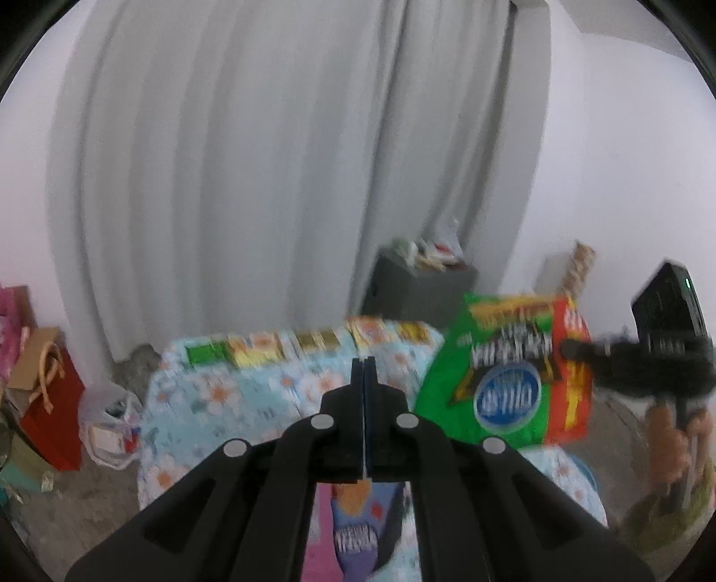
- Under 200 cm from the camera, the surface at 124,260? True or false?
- true
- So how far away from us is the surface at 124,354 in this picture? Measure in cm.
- roughly 92.7 cm
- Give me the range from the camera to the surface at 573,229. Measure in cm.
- roughly 149.7 cm
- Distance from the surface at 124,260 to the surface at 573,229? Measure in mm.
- roughly 2583 mm
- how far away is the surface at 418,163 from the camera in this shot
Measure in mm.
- roughly 1282 mm
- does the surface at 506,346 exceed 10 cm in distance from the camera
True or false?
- true
